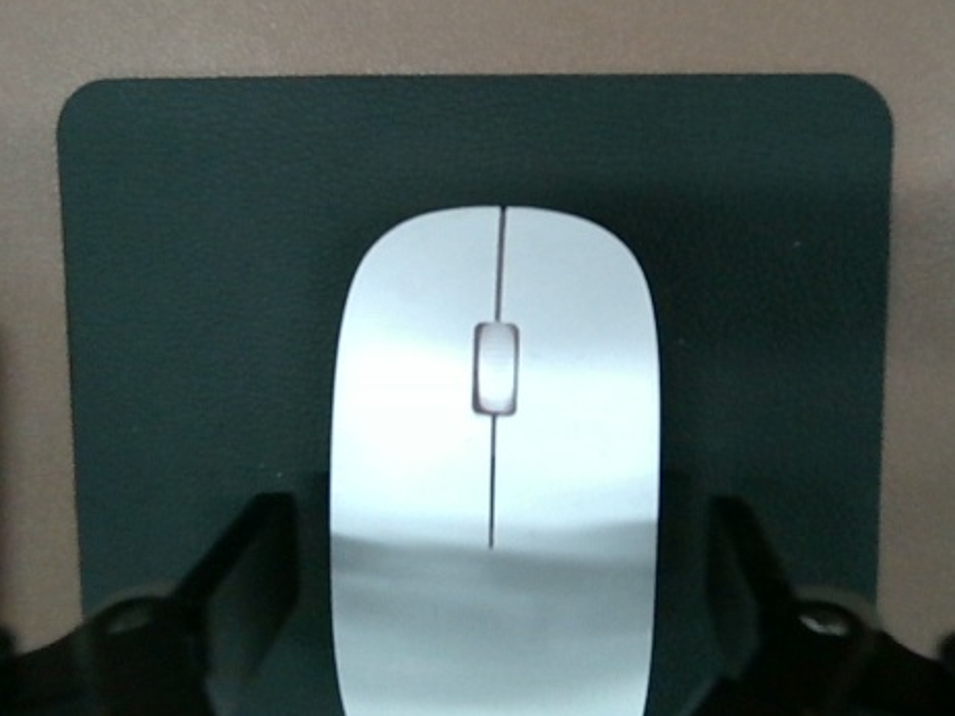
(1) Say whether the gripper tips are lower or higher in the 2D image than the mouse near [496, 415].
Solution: Lower
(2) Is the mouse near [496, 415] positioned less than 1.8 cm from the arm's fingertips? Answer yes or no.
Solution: No
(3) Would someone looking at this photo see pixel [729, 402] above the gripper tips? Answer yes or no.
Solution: Yes
